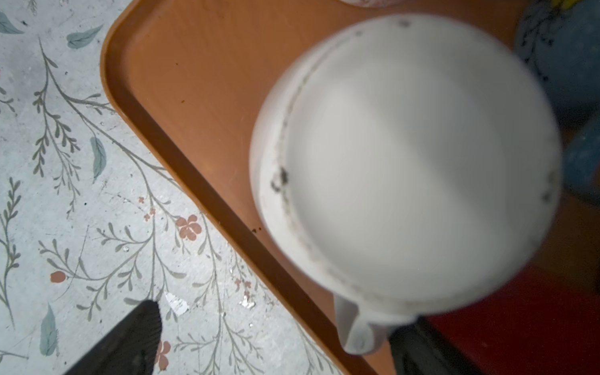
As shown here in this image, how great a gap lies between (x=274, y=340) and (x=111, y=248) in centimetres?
11.2

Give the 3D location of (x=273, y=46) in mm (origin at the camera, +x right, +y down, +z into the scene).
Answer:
(-16, -77, 150)

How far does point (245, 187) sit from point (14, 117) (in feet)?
0.526

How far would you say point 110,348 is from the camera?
6.8cm

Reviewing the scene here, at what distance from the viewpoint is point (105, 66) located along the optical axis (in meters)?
0.140

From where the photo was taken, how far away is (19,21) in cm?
15.1

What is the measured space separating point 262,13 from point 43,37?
0.145m

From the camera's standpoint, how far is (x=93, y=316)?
16.4 centimetres

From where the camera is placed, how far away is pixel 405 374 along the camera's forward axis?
0.313 ft

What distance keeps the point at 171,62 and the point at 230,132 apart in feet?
0.177

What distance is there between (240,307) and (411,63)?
0.503 feet

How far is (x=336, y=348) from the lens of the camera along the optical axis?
15.5 cm

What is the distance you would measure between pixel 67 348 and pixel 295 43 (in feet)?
0.742

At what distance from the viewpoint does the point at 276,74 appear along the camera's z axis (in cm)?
15.1

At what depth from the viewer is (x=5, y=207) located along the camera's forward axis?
16.0 cm

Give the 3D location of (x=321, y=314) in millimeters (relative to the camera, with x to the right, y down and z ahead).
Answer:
(11, 66, 159)

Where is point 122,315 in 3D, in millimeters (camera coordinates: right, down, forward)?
(-111, 74, 164)

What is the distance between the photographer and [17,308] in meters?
0.164
